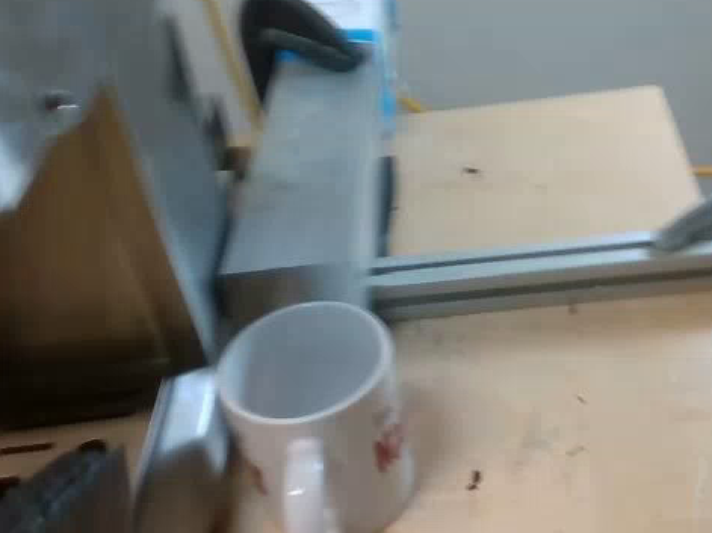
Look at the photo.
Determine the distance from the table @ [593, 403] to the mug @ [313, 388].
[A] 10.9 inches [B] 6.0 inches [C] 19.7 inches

B

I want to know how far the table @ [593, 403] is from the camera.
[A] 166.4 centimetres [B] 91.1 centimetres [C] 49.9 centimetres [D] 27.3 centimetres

C

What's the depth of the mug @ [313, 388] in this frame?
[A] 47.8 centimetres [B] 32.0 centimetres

A

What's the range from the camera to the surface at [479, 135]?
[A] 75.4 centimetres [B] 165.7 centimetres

A

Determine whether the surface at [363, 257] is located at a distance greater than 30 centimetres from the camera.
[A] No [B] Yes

B

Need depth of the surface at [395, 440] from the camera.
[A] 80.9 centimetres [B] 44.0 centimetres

B

